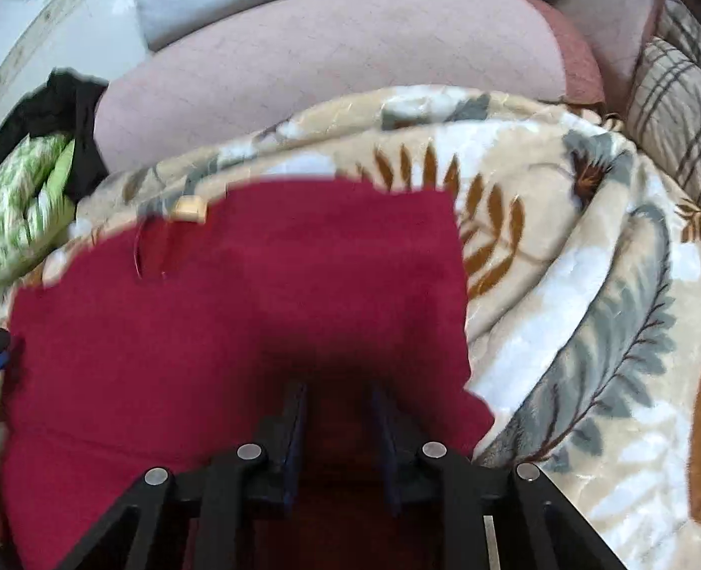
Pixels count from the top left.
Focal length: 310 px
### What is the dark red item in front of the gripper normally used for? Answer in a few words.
Wearing as clothing

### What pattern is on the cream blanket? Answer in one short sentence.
It has a print of leaves in brown and grey.

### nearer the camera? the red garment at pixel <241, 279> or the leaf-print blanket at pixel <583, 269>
the leaf-print blanket

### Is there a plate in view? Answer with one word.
No

